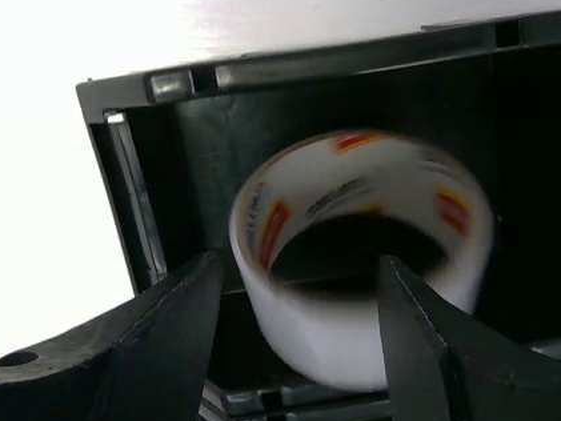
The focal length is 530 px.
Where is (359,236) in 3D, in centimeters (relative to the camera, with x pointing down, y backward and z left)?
(1.1, -21.6, -3.3)

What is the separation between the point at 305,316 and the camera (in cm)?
15.9

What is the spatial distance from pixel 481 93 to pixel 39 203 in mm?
207

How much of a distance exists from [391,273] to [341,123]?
0.394 ft

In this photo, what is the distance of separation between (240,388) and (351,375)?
4.4cm

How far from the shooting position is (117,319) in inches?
3.84

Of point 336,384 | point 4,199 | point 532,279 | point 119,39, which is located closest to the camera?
point 336,384

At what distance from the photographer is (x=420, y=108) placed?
0.752 feet

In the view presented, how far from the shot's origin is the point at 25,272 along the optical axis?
25.8 cm

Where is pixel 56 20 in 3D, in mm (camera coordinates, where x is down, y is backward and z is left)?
(-80, -223, 94)

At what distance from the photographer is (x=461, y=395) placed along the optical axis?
2.54 inches

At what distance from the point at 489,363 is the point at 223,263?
18.7cm

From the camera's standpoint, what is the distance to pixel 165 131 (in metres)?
0.224

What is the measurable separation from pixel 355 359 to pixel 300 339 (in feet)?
0.060

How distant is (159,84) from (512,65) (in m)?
0.140

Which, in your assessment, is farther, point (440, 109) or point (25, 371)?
point (440, 109)

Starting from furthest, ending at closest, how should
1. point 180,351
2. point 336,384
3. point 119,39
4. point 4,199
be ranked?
1. point 4,199
2. point 119,39
3. point 336,384
4. point 180,351

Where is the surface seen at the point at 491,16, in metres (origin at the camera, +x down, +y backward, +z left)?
(-0.085, -0.221, -0.092)

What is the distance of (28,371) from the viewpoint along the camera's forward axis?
0.069 m

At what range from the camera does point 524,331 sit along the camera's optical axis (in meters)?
0.182

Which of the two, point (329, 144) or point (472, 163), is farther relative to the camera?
point (472, 163)

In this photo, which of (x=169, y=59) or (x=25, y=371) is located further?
(x=169, y=59)

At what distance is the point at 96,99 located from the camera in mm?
184
